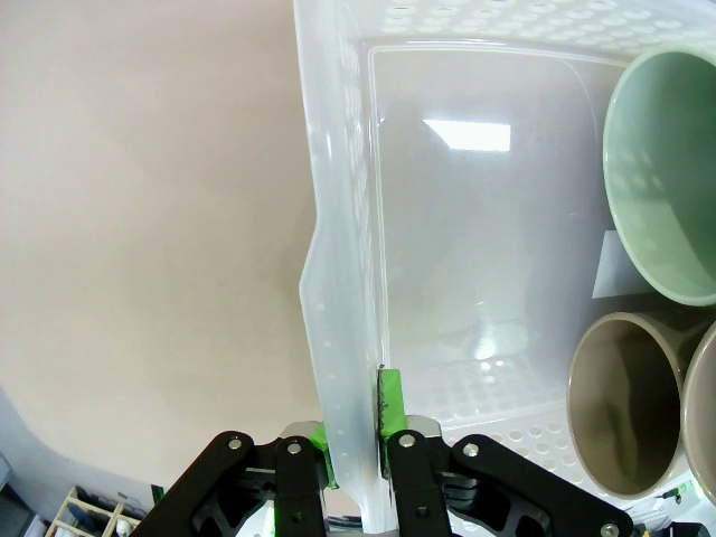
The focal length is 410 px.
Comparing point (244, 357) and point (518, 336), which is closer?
point (518, 336)

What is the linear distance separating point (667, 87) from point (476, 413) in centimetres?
20.4

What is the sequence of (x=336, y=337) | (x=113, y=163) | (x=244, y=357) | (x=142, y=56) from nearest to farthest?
(x=336, y=337) < (x=142, y=56) < (x=113, y=163) < (x=244, y=357)

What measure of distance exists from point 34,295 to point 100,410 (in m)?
0.112

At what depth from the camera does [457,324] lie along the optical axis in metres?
0.204

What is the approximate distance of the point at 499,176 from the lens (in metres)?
0.169

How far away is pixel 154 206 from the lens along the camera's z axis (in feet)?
0.622

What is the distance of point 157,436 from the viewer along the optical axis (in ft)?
0.928

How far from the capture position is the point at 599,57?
0.141 m

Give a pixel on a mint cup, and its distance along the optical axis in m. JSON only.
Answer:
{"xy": [662, 180], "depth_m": 0.141}

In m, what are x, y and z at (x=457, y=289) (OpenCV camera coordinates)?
(0.049, 0.007, 0.195)

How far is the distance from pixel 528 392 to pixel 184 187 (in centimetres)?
22.3

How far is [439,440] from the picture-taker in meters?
0.106

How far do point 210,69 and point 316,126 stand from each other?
10.9 cm

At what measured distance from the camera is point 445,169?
16.9 cm

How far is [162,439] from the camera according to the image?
283mm

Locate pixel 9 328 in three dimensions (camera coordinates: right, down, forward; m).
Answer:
(-0.293, 0.046, 0.248)
